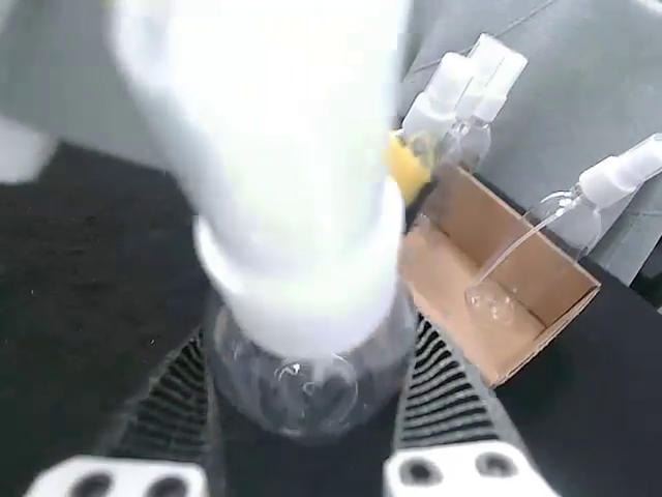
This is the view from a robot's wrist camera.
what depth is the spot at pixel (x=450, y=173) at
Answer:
Estimated at 13.0 in.
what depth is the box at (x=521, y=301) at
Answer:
Estimated at 12.8 in.
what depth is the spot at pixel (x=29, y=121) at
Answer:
Estimated at 11.6 in.
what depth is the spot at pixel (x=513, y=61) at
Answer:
Estimated at 11.1 in.
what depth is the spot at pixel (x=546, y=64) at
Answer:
Estimated at 21.1 in.
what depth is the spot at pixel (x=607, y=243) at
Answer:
Estimated at 23.0 in.
